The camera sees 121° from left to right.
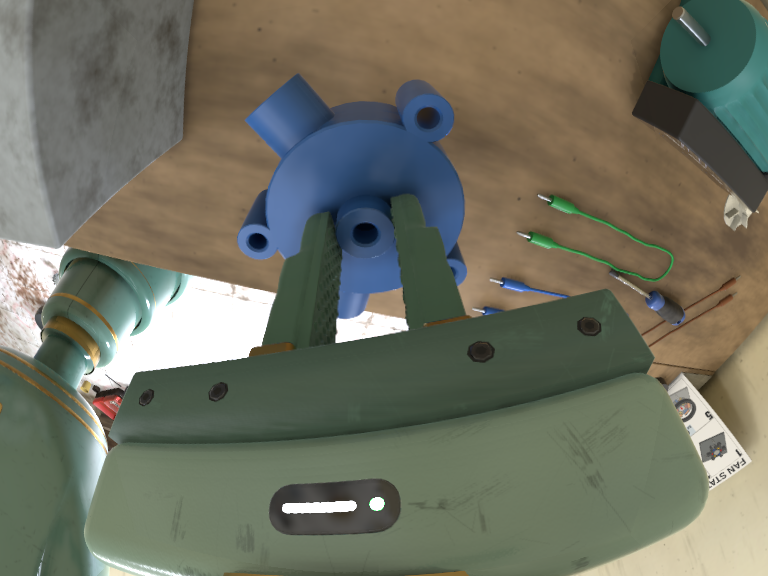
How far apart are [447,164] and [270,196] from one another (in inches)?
2.86

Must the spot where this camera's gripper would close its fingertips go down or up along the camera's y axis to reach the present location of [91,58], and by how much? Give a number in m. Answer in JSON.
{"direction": "up", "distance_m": 0.100}

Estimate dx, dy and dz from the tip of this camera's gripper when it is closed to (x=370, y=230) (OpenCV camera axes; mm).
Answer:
(2, 2, 4)

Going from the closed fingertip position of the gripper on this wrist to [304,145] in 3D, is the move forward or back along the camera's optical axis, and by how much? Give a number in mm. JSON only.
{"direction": "back", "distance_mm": 21}

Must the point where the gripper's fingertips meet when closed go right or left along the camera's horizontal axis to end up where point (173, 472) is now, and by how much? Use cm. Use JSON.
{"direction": "left", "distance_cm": 2.9}

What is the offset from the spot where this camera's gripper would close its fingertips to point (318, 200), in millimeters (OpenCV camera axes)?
(-19, -9, -5)

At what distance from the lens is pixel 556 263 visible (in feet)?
1.344

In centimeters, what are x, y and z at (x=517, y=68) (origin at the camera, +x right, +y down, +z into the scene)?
(11.8, -19.4, 26.7)

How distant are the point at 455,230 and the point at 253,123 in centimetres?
9.6

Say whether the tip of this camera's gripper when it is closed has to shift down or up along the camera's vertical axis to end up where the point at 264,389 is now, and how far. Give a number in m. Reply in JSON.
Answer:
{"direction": "down", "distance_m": 0.045}

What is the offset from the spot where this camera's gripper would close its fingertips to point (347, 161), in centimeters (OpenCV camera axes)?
(-0.6, -2.2, -1.6)

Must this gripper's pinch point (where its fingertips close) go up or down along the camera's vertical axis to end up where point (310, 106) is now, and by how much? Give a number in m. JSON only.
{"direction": "up", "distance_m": 0.043}

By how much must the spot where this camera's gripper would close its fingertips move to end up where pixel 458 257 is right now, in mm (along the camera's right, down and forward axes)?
(43, 12, 21)

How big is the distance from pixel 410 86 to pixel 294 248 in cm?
8.7

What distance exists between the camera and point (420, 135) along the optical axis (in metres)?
0.129

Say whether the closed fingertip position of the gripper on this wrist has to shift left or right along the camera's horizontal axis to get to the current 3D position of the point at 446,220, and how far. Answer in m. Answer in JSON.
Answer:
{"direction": "right", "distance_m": 0.035}

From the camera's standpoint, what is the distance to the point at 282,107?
0.397 ft

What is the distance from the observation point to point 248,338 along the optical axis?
64.17 inches

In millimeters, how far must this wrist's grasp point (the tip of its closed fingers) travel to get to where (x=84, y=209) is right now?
176

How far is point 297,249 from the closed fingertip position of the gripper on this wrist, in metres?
0.034
